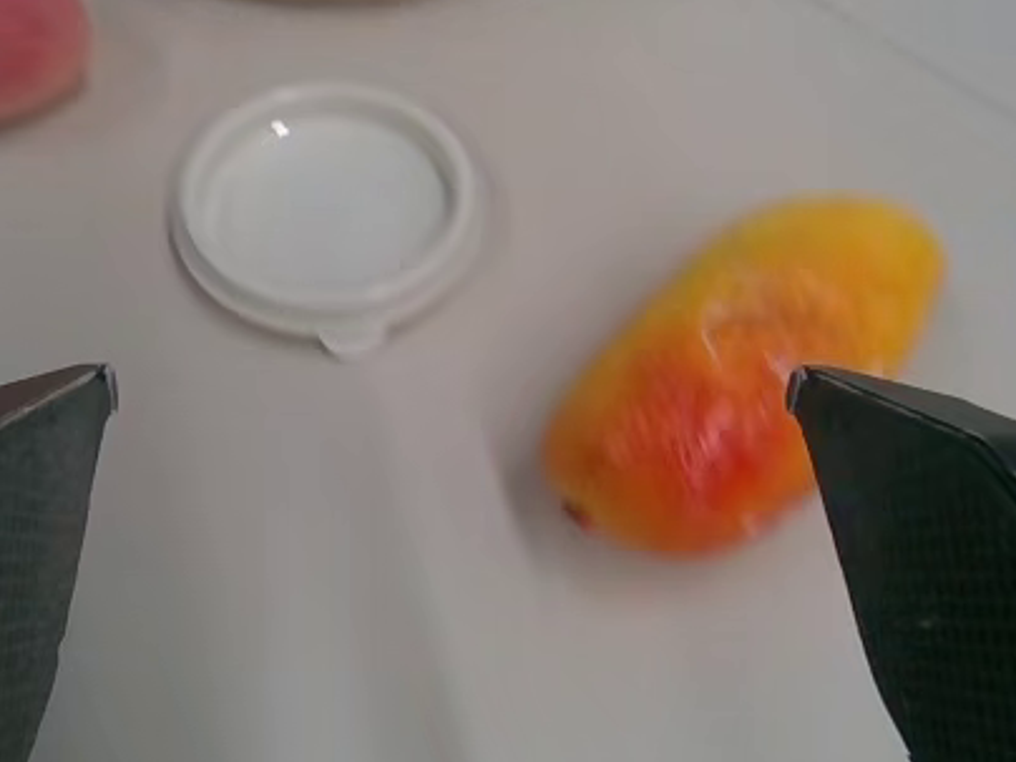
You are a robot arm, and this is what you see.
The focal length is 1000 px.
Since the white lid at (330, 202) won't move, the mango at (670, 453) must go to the left in the image to meet it.
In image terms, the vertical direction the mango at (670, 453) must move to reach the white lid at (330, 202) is up.
